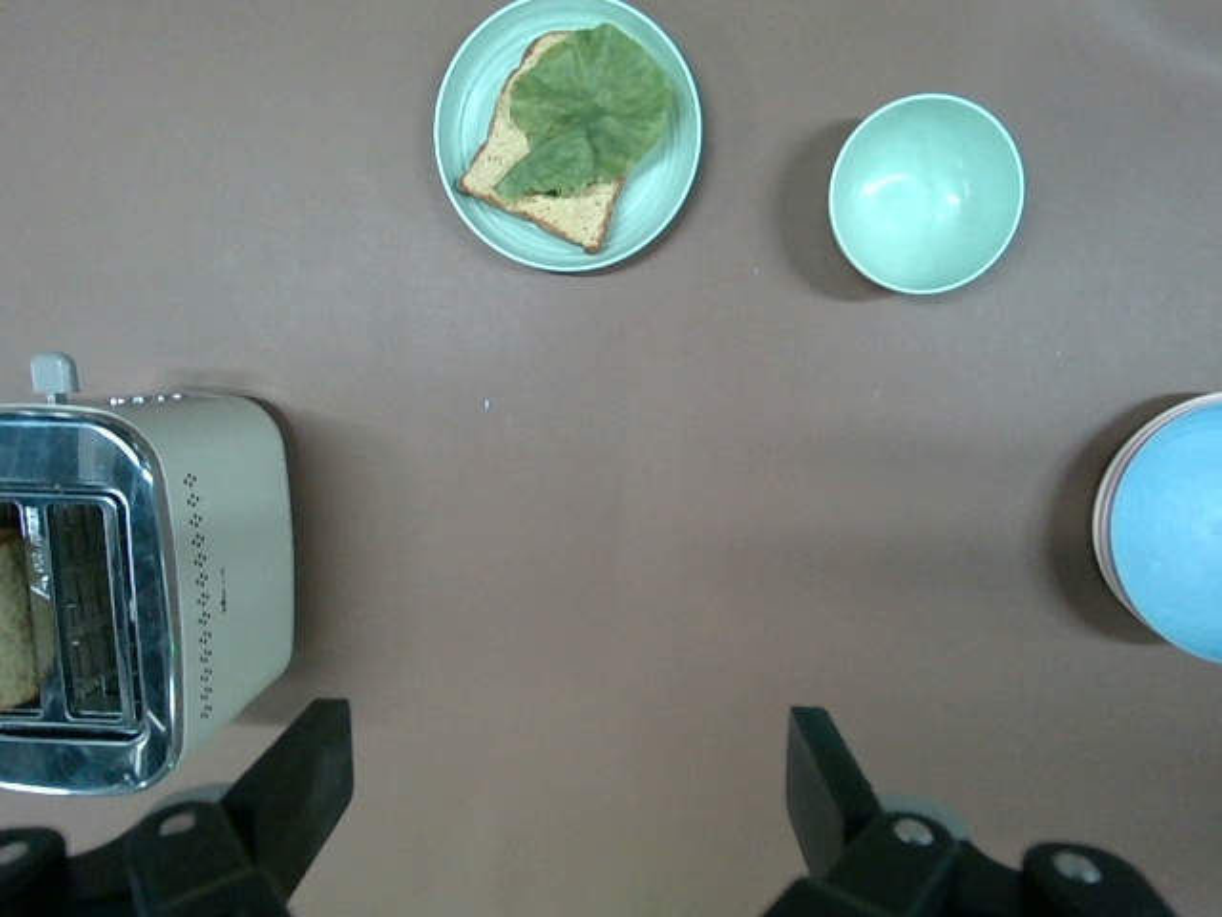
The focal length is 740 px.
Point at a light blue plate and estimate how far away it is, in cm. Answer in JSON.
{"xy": [659, 182], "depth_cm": 56.3}
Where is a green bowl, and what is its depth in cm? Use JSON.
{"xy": [927, 176], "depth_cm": 54.9}
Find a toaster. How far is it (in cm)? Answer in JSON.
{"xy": [146, 520], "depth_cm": 44.2}
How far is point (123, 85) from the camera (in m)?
0.577
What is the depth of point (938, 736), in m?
0.624
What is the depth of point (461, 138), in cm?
56.3
